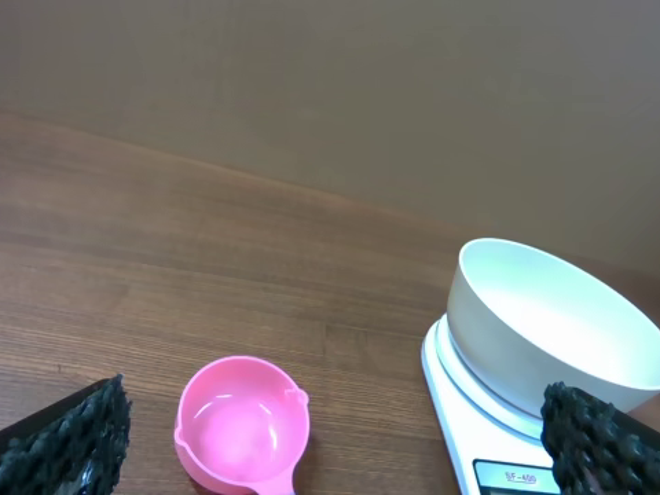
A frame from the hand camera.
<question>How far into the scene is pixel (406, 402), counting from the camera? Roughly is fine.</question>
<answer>0.34 m</answer>
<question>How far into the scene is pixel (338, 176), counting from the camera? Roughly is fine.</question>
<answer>0.62 m</answer>
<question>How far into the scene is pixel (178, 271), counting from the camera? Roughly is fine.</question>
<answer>0.39 m</answer>
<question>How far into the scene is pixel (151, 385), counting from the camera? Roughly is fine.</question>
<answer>0.29 m</answer>
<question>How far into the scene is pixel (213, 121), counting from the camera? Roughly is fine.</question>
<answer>0.57 m</answer>
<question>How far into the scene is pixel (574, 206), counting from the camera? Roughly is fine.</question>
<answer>0.65 m</answer>
